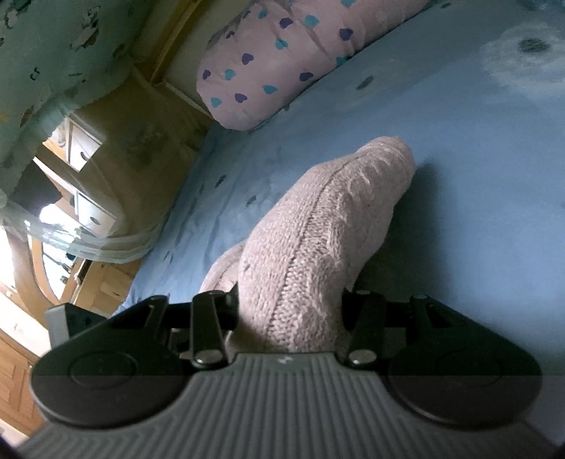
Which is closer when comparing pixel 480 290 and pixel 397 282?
pixel 480 290

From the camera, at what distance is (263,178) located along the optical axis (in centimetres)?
61.0

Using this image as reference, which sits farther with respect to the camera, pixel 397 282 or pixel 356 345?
pixel 397 282

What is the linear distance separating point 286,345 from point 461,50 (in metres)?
0.482

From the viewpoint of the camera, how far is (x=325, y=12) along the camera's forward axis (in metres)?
0.526

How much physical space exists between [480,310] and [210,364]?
0.559 feet

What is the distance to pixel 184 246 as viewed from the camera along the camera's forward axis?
0.786 metres

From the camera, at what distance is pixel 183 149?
139.0 centimetres

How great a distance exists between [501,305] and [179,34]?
5.155ft

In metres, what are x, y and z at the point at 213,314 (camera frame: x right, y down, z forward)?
(-0.024, 0.031, 0.080)

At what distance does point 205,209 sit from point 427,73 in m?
0.745

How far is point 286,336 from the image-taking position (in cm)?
8.6

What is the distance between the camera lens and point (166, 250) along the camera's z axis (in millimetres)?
939

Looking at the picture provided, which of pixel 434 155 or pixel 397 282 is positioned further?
pixel 434 155

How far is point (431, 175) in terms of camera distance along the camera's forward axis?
0.231 m

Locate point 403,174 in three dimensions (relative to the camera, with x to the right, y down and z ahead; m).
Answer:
(0.079, -0.032, 0.165)

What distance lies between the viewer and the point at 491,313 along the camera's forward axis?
0.415ft
